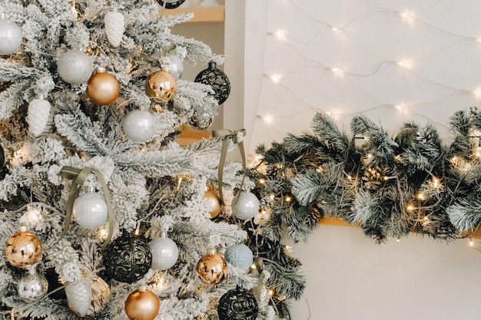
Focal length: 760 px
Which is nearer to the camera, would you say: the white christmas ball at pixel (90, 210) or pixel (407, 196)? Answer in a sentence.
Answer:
Between the white christmas ball at pixel (90, 210) and pixel (407, 196), the lens is nearest to the white christmas ball at pixel (90, 210).
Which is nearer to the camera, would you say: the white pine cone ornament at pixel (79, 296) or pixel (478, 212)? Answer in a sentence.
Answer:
Between the white pine cone ornament at pixel (79, 296) and pixel (478, 212), the lens is nearest to the white pine cone ornament at pixel (79, 296).
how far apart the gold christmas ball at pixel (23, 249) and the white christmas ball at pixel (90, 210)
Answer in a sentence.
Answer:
Measured point to point, the gold christmas ball at pixel (23, 249) and the white christmas ball at pixel (90, 210) are 0.13 meters apart.
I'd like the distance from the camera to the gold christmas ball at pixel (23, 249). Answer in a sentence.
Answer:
The gold christmas ball at pixel (23, 249) has a depth from the camera of 1.28 meters.
